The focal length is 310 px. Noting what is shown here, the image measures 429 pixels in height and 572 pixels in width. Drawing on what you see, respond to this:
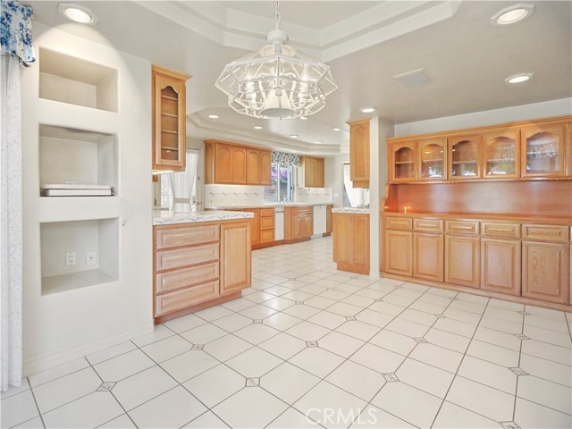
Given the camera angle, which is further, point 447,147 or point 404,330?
point 447,147

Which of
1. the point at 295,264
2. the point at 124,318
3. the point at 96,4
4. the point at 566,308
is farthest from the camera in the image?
the point at 295,264

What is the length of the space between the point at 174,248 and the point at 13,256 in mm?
1131

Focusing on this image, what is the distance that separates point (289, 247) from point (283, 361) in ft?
15.6

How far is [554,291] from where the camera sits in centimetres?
314

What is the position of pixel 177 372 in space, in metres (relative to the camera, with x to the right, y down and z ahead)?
(-0.72, 1.05, 2.03)

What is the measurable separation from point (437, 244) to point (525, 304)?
1.06 meters

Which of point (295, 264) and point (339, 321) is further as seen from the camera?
point (295, 264)

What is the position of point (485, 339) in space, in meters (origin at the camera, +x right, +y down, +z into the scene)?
(1.63, 1.02, 2.49)

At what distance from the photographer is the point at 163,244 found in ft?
8.89

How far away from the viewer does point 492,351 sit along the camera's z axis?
2.30 meters

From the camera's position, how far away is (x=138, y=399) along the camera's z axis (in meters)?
1.76

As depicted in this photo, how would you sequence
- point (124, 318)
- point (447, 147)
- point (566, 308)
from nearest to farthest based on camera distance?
point (124, 318), point (566, 308), point (447, 147)

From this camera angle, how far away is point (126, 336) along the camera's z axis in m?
2.47

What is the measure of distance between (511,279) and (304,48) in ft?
10.6

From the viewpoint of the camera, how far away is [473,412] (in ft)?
5.43

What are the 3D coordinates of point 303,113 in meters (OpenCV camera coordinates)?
(0.12, -0.68, 2.06)

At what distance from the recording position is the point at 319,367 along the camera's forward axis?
2076 mm

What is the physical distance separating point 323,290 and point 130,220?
2.33 metres

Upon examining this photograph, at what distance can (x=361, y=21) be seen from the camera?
2285mm

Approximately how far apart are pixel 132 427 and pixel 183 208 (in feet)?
15.7

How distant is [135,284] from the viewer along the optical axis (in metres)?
2.54

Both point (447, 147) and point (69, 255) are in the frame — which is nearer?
point (69, 255)
